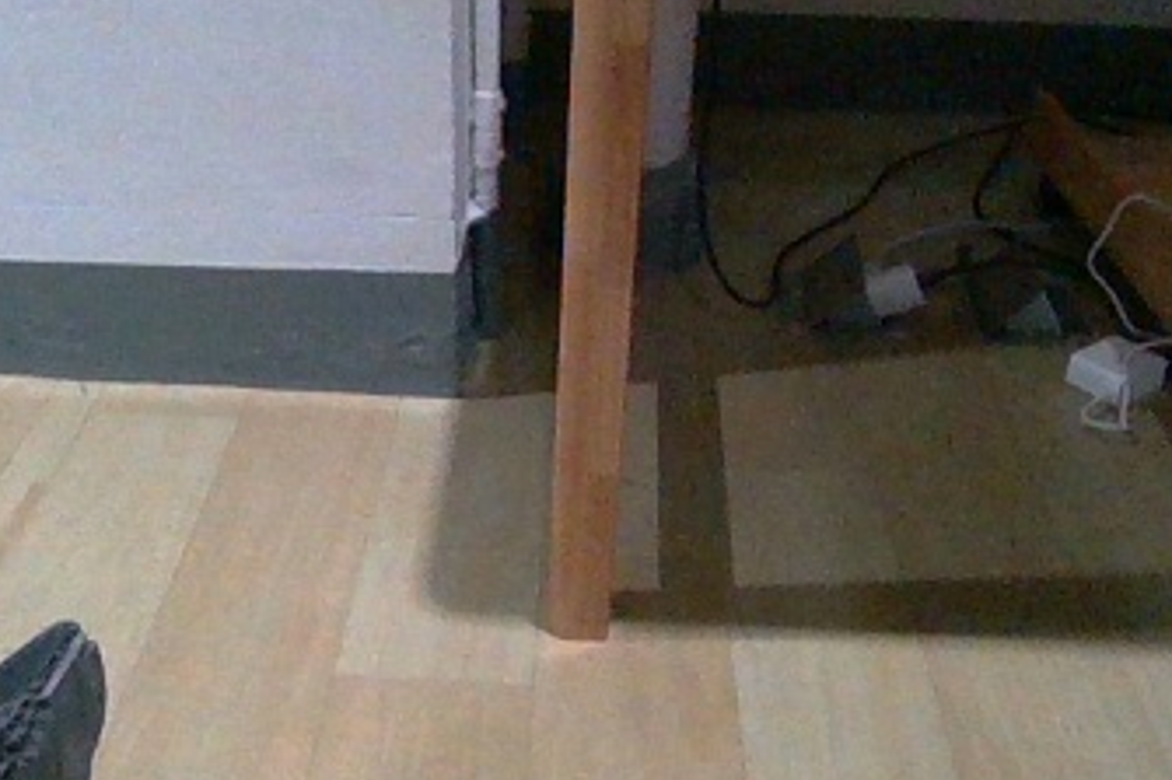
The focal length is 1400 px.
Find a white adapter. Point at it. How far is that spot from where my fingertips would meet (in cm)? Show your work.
Where the fingertips would meet: pixel (652, 688), depth ~ 10.2 cm
White adapter: pixel (1110, 372), depth ~ 111.0 cm
Ahead = object depth - fingertip depth = 111.0 - 10.2 = 100.8 cm
Right of the fingertips ~ 45.4 cm
Down from the fingertips ~ -3.9 cm
Distance = sqrt(ahead**2 + right**2 + down**2) = sqrt(100.8**2 + 45.4**2 + (-3.9)**2) = 110.6 cm
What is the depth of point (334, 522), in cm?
96.9
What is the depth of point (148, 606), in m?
0.89
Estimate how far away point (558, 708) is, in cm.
82.4
